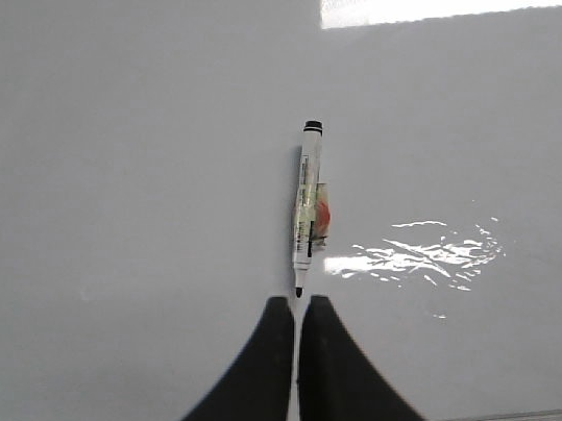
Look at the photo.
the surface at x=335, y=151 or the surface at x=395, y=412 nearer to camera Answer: The surface at x=395, y=412
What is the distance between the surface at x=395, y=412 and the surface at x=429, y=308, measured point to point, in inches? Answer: 13.8 inches
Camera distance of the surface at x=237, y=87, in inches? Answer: 17.1 inches
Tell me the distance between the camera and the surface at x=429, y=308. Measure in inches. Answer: 16.0 inches
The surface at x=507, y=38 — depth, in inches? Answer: 17.1 inches
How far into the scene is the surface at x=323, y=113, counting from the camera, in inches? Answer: 16.9 inches
